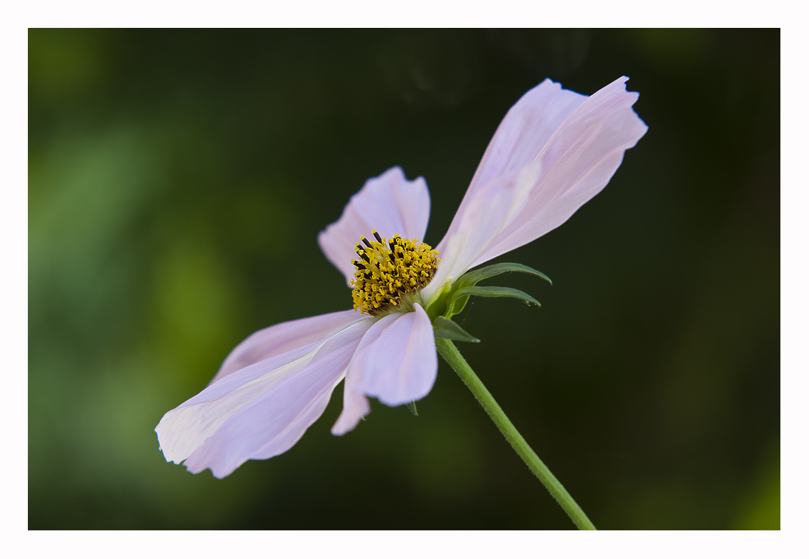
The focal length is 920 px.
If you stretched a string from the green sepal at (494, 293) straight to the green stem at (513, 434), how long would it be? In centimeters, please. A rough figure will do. 2 cm
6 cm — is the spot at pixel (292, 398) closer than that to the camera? no
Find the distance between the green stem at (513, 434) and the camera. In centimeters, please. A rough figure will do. 11 cm
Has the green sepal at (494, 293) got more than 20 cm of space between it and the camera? no
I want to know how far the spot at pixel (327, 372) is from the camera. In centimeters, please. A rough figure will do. 11 cm
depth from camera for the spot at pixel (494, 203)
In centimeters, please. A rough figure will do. 10 cm
